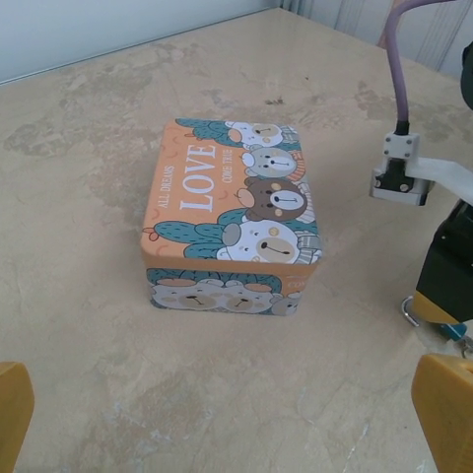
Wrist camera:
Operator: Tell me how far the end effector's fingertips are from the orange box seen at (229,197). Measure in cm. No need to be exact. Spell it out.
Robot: twenty-two centimetres
